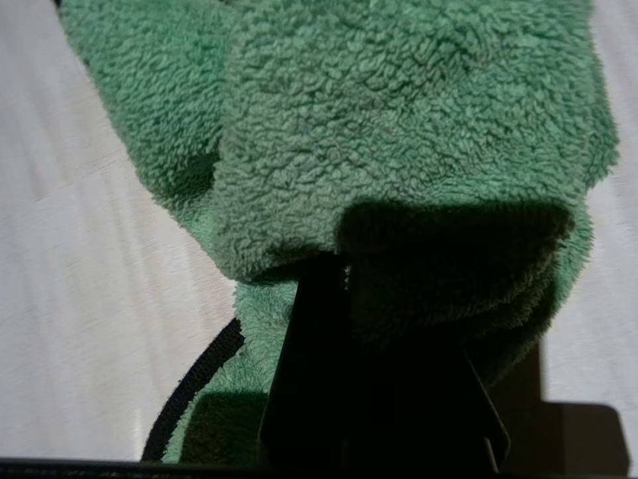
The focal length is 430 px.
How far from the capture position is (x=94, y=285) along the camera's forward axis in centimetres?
13.6

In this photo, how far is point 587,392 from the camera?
4.47 inches

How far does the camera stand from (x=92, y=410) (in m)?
0.131

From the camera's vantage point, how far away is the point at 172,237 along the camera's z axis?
0.440ft

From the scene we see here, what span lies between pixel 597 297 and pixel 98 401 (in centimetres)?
14.8

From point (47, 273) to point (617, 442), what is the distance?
17.5 cm

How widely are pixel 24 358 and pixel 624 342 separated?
0.582 feet

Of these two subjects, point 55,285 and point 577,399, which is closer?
point 577,399

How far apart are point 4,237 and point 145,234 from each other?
0.051 meters

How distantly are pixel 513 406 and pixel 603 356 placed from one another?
0.089ft

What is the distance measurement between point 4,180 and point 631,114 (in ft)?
0.646

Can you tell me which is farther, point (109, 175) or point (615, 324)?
point (109, 175)

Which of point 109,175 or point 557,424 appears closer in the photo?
point 557,424

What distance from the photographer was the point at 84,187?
141 mm

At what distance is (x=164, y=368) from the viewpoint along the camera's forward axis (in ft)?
0.426

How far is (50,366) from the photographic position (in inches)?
5.30

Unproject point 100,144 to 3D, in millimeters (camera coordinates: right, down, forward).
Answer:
(-72, -31, 142)

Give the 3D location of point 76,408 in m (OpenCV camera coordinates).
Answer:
(-0.075, 0.052, 0.132)

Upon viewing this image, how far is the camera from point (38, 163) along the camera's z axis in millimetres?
144

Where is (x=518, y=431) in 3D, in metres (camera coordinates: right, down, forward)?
(0.055, 0.053, 0.118)

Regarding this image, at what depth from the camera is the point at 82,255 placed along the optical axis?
13.8 cm
